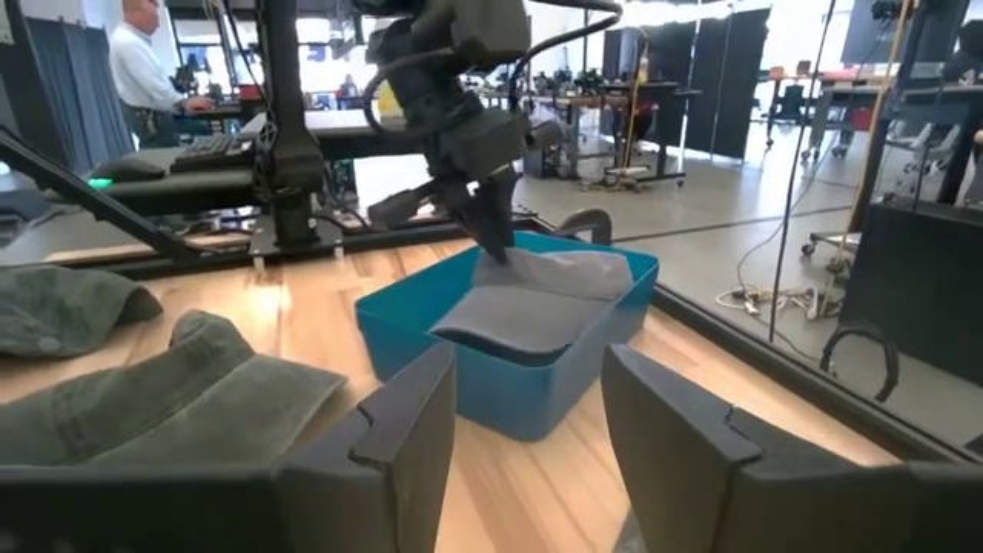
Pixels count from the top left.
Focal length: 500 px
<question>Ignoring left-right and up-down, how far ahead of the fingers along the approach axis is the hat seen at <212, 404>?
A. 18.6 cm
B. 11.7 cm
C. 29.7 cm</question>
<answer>A</answer>
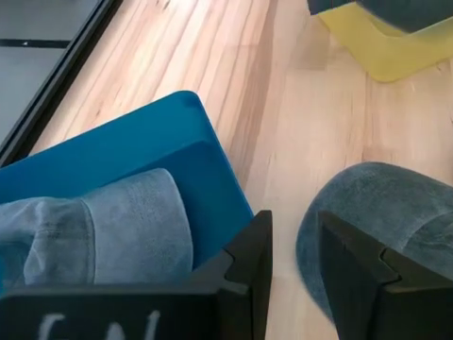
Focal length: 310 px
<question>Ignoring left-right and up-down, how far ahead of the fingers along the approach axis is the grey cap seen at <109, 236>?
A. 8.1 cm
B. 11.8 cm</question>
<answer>B</answer>
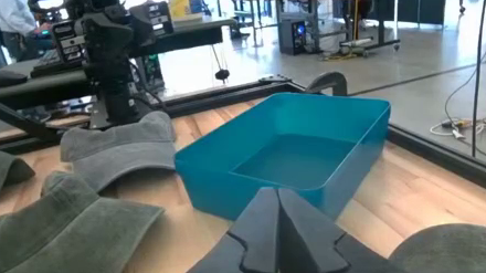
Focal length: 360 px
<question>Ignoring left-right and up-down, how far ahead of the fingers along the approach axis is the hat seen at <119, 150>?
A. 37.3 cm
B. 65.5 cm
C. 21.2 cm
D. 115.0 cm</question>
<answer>A</answer>
